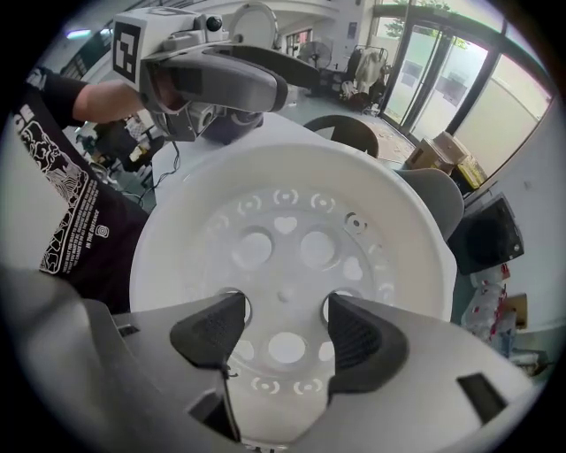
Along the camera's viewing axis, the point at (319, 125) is 2.5 ft out.
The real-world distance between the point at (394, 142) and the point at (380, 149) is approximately 2.4 ft.
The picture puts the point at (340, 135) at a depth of 2.5 ft.
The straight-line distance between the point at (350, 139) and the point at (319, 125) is 0.7 ft.
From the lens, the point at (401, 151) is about 5.7 ft away.
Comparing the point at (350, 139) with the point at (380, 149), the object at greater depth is the point at (380, 149).
